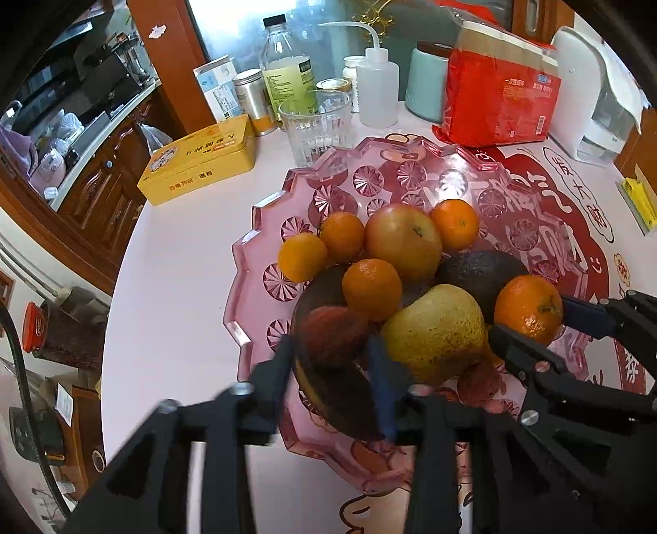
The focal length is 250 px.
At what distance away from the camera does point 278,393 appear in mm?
77

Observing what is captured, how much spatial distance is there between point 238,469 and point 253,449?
159mm

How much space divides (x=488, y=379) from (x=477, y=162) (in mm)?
191

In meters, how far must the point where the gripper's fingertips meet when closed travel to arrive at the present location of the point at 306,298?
0.039

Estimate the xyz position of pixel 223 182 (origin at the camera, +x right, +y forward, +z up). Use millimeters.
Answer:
(-144, 314, 133)

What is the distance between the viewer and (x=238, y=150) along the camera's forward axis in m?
0.286

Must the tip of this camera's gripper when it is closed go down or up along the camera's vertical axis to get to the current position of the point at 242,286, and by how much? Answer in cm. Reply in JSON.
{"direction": "up", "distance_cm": 3.0}

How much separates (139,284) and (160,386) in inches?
5.40

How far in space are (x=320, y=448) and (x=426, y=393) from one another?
7.0 cm

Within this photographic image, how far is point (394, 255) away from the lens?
16.7 cm

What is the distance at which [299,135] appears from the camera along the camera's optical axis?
261mm

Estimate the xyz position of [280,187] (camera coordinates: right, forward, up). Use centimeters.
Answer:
(-5.8, 29.4, 11.3)

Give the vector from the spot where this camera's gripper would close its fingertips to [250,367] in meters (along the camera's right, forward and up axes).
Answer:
(-0.043, 0.001, -0.015)

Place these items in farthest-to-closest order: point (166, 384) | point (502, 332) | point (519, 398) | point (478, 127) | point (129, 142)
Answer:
point (129, 142) > point (478, 127) > point (166, 384) > point (519, 398) > point (502, 332)

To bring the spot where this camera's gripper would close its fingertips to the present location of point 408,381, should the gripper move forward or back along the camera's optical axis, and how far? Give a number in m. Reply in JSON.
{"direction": "back", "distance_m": 0.049}

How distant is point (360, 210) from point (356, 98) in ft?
0.803

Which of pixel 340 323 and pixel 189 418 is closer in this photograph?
pixel 189 418

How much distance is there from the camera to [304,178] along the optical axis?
20.2 cm

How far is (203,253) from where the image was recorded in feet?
0.857

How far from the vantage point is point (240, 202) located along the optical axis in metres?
0.290

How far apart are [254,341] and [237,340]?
11mm

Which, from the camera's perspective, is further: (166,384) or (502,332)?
(166,384)

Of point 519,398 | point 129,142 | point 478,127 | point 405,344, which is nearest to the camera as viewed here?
point 405,344

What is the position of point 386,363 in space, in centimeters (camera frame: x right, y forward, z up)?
(2.3, 9.2, -3.3)

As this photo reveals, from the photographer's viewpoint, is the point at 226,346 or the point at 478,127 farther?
the point at 478,127

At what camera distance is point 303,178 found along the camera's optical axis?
20.2 cm

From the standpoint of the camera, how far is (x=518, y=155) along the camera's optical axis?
29.1cm
